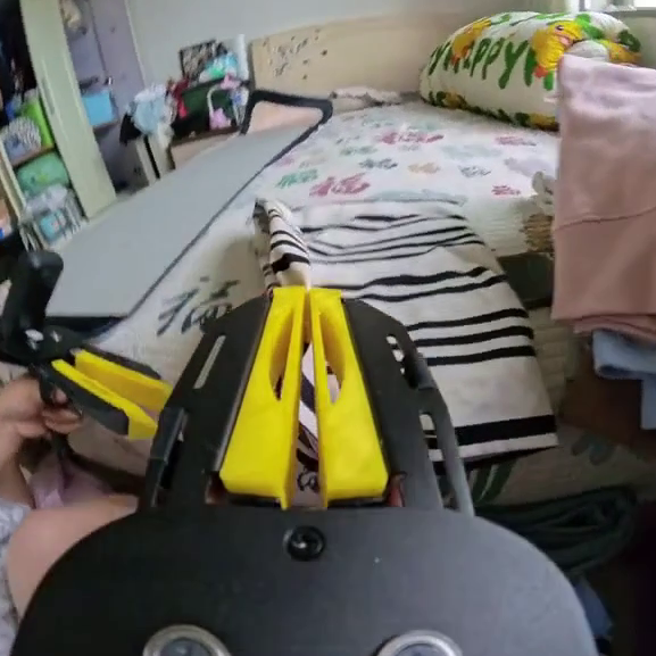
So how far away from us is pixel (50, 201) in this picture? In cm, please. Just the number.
119.6
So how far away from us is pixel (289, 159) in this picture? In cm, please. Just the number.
82.8
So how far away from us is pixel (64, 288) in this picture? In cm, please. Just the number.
42.7
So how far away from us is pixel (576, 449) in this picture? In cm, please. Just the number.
20.8
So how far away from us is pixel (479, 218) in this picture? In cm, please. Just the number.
40.9
